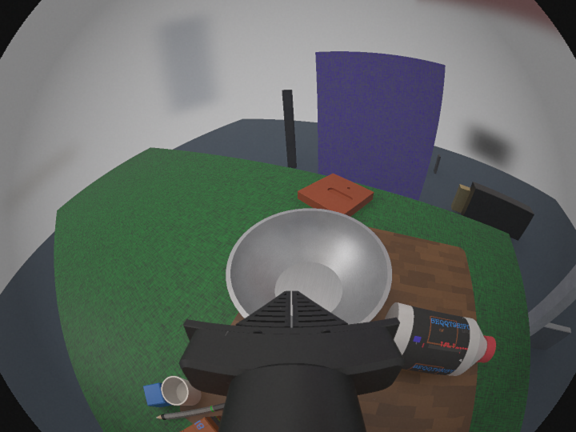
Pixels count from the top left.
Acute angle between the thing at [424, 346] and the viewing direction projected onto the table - 61°
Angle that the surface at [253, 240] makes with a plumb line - 16°
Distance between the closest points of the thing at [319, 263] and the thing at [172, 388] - 9.2 centimetres
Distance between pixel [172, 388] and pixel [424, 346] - 24.1 centimetres
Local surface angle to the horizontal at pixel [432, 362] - 59°
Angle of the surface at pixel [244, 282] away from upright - 32°
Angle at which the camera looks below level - 39°
